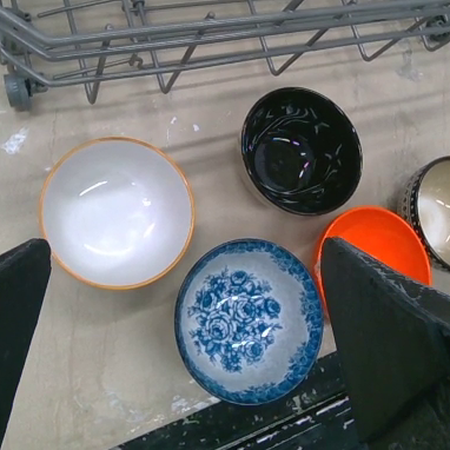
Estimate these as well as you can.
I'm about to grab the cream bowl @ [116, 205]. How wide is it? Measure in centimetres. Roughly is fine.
The cream bowl @ [116, 205] measures 11 cm across.
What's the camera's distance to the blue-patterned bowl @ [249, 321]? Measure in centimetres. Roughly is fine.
The camera sees the blue-patterned bowl @ [249, 321] at a depth of 39 cm.
